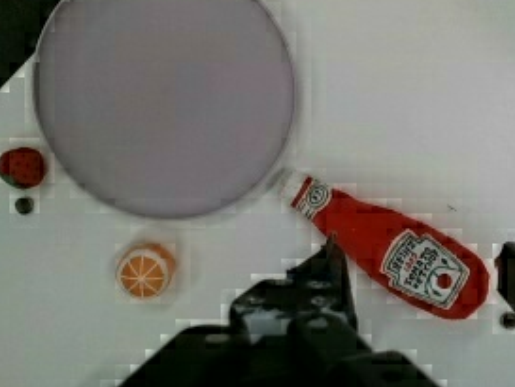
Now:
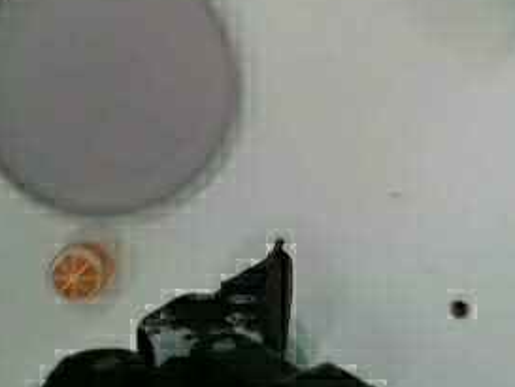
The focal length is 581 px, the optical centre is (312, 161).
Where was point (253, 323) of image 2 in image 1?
on the gripper
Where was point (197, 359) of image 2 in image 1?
on the gripper
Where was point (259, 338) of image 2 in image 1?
on the gripper
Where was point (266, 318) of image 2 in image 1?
on the gripper
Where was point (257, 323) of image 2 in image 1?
on the gripper
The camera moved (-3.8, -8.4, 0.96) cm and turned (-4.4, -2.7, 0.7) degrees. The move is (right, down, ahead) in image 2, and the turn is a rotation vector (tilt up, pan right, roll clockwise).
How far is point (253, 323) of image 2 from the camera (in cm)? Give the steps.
In image 1: it moves with the camera, so can't triangulate
Estimated depth ≈ 11.3 cm
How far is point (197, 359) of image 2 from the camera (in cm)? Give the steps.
In image 1: it moves with the camera, so can't triangulate
Estimated depth ≈ 10.2 cm
